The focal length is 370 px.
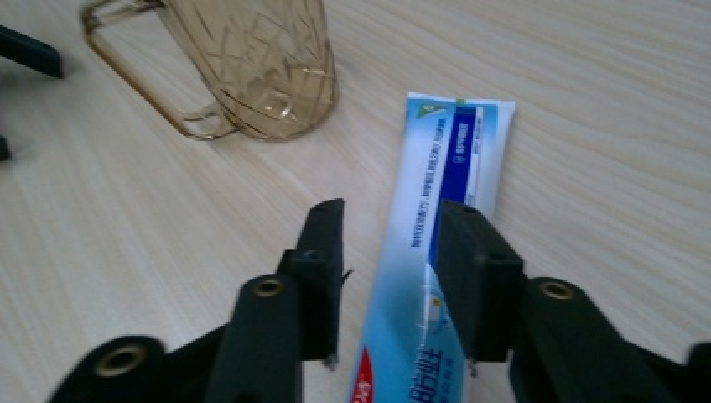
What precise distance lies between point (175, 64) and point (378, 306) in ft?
0.790

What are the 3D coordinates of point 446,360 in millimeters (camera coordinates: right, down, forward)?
(31, 54, 123)

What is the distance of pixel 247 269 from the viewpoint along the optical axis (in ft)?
0.576

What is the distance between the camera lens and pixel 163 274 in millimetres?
181

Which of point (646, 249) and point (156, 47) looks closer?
point (646, 249)

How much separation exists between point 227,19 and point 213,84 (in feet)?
0.138

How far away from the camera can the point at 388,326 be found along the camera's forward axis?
0.439 feet

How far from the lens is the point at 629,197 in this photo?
0.551 ft

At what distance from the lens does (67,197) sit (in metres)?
0.217

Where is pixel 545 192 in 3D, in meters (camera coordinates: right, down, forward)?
(0.092, -0.004, 0.175)

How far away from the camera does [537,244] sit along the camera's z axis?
163 millimetres

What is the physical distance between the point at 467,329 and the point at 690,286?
13.0cm

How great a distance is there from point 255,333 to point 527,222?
14.7cm

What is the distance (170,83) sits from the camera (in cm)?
26.0

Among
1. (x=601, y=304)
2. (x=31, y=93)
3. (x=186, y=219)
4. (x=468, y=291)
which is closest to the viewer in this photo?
(x=468, y=291)

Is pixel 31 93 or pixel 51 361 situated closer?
pixel 51 361

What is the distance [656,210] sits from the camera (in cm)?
16.3

